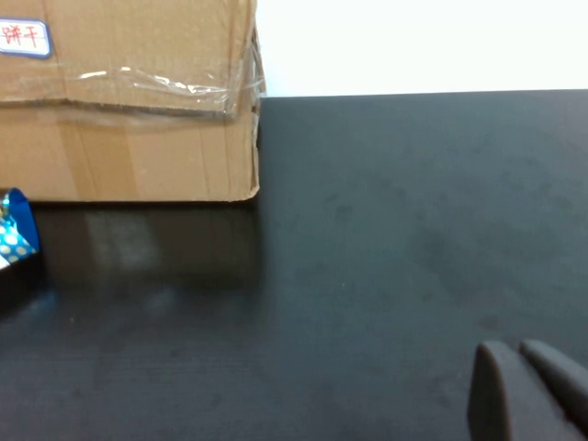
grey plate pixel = No grey plate visible
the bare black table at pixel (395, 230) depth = 44.1 cm
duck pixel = Not in view
